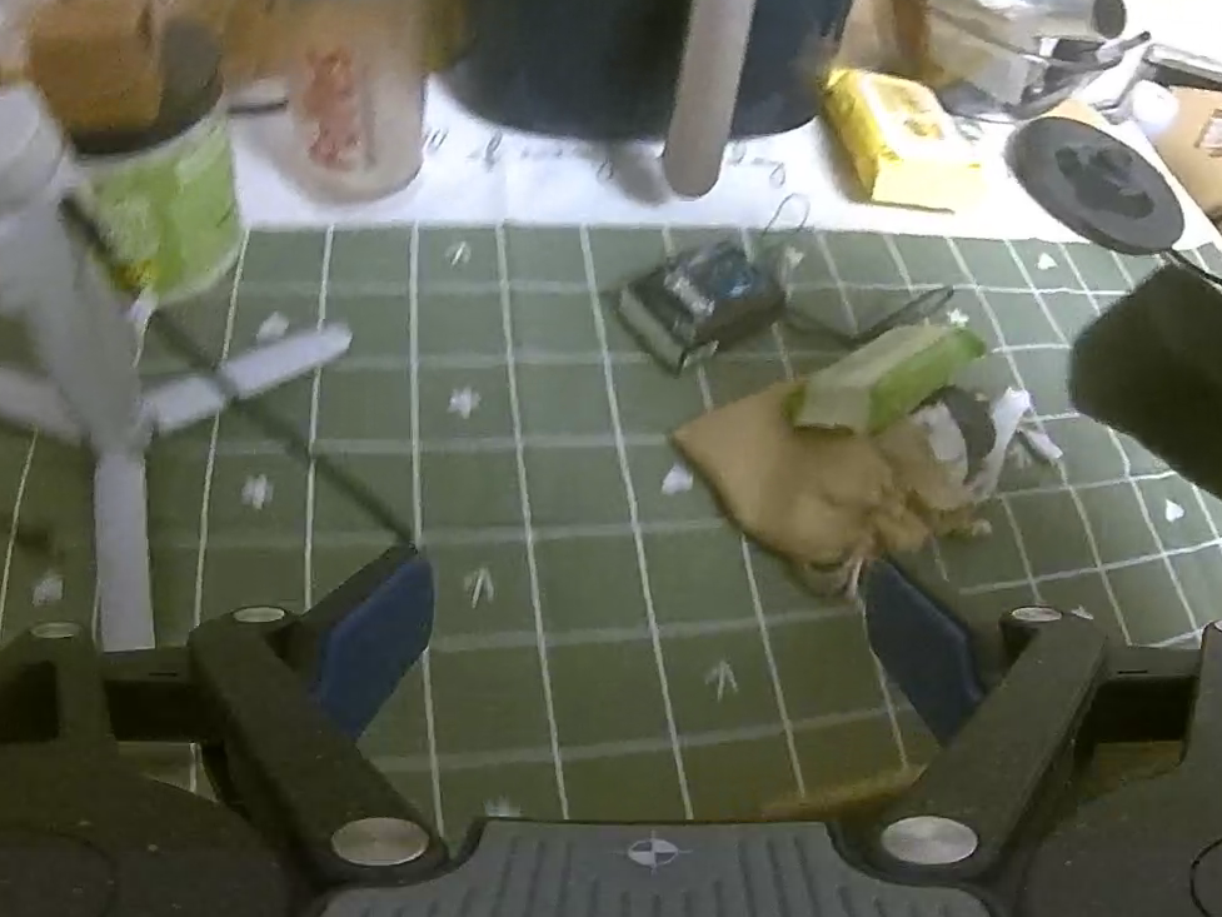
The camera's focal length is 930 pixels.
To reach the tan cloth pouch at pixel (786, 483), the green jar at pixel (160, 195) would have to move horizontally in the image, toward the right.
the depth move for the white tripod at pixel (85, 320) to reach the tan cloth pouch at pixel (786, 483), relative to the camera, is farther
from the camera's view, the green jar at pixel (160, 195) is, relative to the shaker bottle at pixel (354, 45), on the left.
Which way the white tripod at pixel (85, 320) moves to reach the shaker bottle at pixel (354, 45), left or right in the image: right.
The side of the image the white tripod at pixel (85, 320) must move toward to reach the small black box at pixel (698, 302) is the right.
